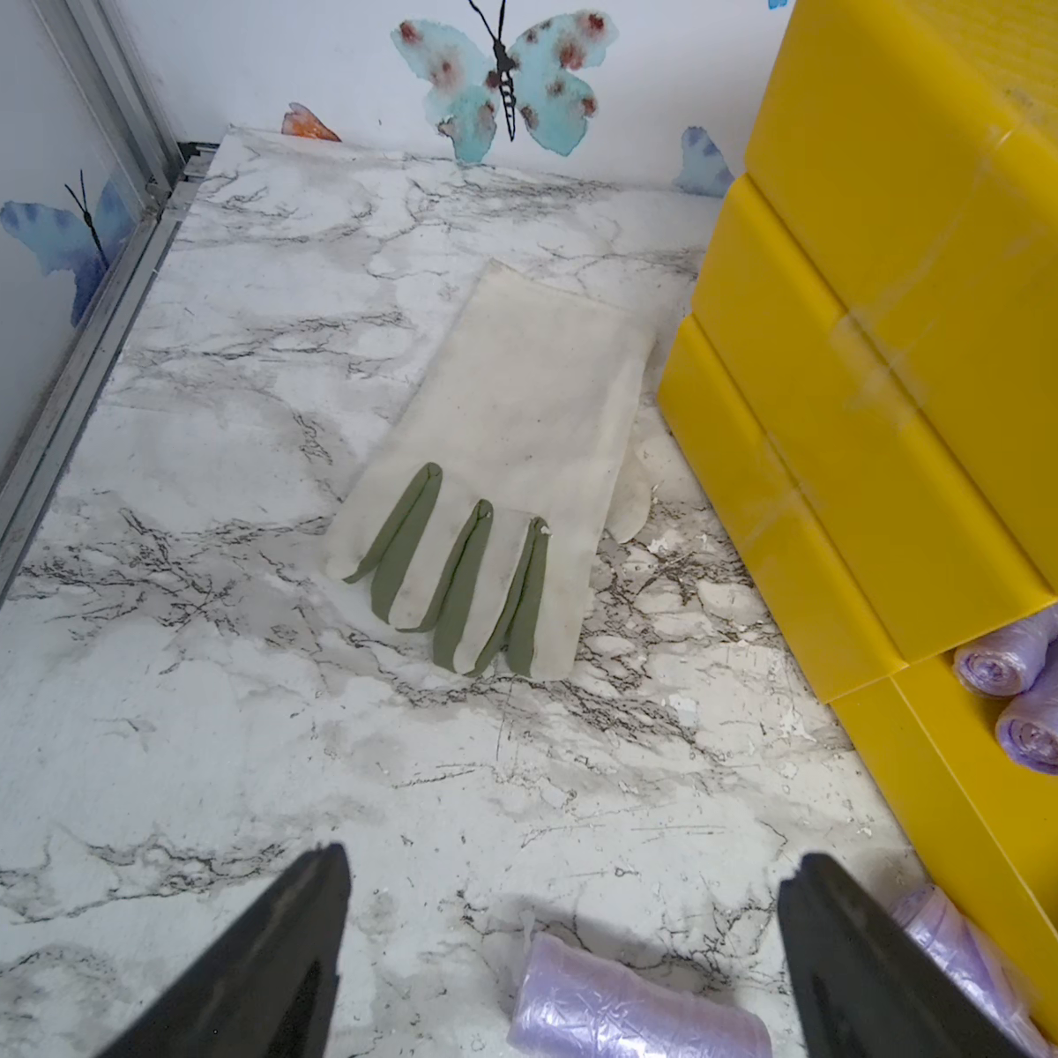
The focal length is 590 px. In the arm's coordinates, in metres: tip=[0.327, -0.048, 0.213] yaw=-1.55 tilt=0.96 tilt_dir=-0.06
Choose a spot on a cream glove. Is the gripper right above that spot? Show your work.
Cream glove: at (509, 478)
Spot straight below the gripper: (506, 877)
Error right in the picture ~ -0.007 m
Error up in the picture ~ 0.193 m
Picture right, in the arm's axes = (cos(yaw), sin(yaw)) = (cos(-1.55), sin(-1.55)) = (0.021, -1.000)
Picture up, in the arm's axes = (-sin(yaw), cos(yaw)) = (1.000, 0.021)
Move = error right * picture right + error up * picture up = -0.007 * (0.021, -1.000) + 0.193 * (1.000, 0.021) = (0.193, 0.011) m
Goal = tip + move = (0.327, -0.048) + (0.193, 0.011) = (0.520, -0.037) m
Distance to move = sqrt(0.193**2 + 0.011**2) = 0.193 m
Lined up (within 0.02 m)? 0.193 >= 0.02, so no
